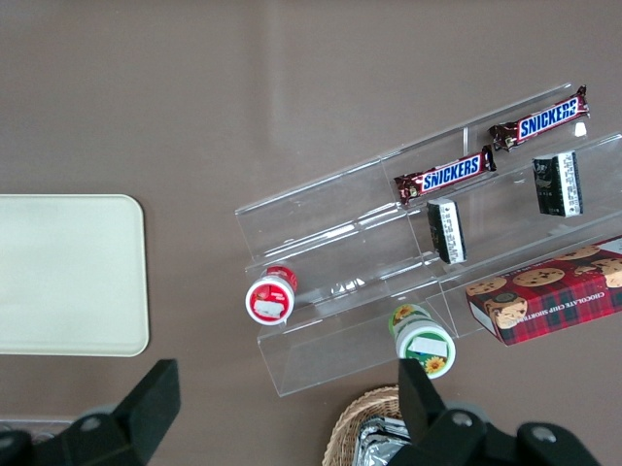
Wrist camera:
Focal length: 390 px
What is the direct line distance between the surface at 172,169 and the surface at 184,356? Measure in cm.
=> That's roughly 29.5 centimeters.
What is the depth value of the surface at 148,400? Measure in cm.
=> The depth is 11.7 centimeters.
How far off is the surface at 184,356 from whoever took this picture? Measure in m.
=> About 0.615 meters from the camera.
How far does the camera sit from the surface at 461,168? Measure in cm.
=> 46.9 centimeters or so.
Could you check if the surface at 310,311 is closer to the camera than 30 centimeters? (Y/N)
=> N.
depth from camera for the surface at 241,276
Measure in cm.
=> The camera is 59.8 centimeters from the surface at 241,276.
